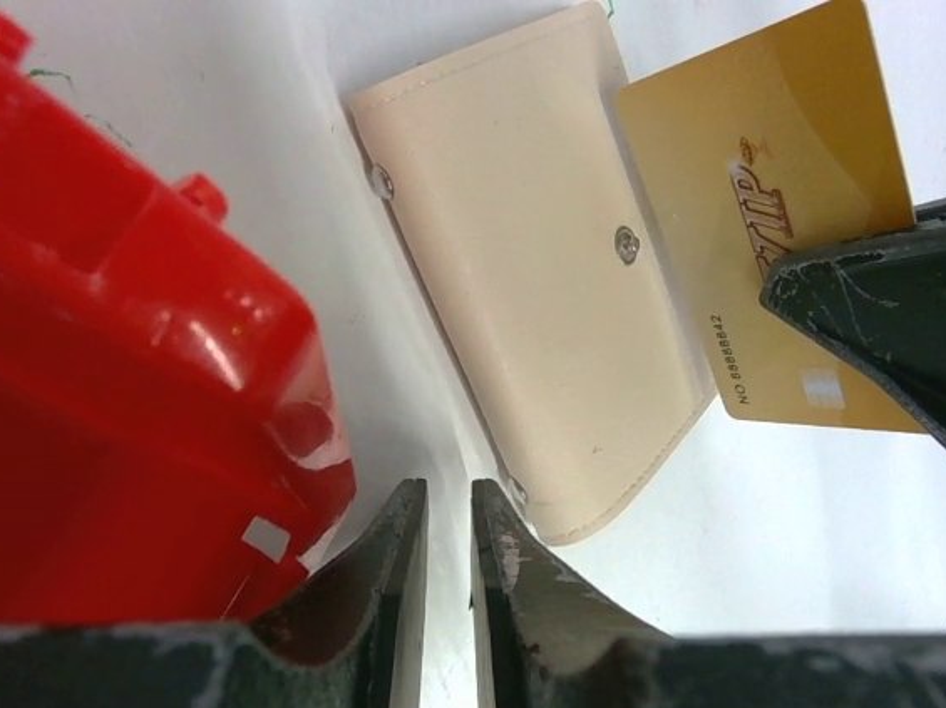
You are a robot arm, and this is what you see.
Prompt: Suppose two copies of the gold card at pixel <757, 126> slid sideways at the same speed in opposite directions. Which way, right or left, is the one that exits the photo last going?
[1] left
[2] right
Response: 1

Prompt: Which side of the gripper, left or right, faces toward the gold card at pixel <757, 126> in the camera image?
[1] right
[2] left
Response: 1

